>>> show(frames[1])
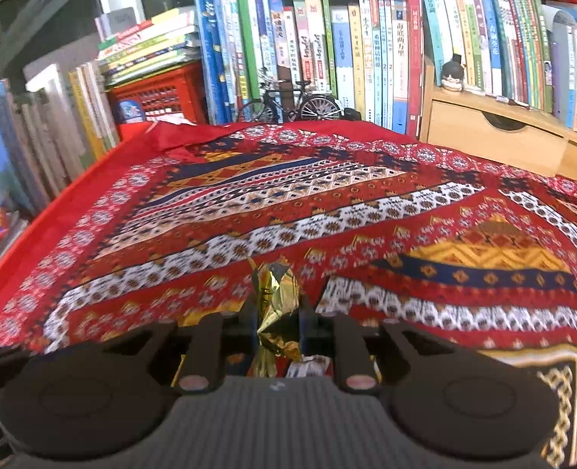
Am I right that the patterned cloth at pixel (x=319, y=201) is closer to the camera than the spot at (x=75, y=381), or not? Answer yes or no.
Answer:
no
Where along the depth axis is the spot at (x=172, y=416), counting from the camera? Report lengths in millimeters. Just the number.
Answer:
45
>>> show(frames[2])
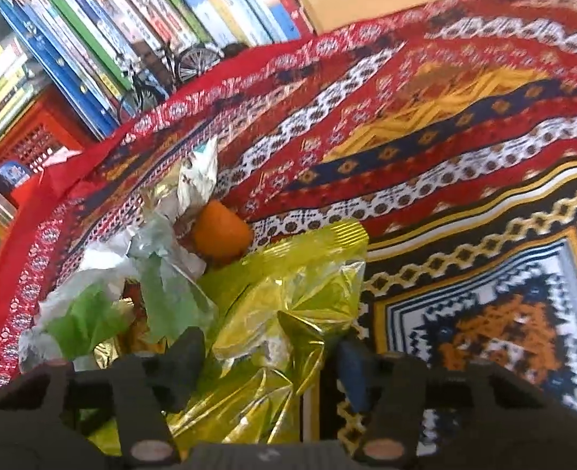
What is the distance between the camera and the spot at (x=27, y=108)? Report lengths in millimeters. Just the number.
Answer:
466
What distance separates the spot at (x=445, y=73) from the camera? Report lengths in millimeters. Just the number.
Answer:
306
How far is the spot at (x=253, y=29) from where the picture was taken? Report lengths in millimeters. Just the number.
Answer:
482
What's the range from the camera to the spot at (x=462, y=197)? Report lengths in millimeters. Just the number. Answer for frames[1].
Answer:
297
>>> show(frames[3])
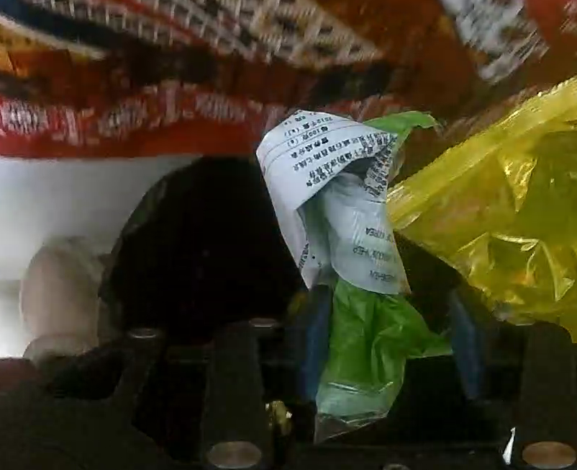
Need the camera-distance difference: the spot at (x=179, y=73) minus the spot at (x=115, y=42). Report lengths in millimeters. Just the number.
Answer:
34
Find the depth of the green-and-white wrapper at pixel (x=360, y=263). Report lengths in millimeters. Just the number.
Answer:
152
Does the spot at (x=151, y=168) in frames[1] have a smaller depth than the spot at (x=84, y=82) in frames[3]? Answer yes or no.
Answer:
no
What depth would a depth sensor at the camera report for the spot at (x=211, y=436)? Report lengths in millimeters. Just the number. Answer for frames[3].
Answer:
70
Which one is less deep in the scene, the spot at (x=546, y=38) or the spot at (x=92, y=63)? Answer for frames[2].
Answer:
spot at (x=546, y=38)
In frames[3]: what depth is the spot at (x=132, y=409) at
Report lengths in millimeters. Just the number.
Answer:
75
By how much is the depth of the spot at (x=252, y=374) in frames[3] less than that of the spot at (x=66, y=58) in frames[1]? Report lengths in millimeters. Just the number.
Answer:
352
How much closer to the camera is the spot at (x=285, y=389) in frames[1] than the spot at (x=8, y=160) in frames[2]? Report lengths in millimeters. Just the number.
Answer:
495
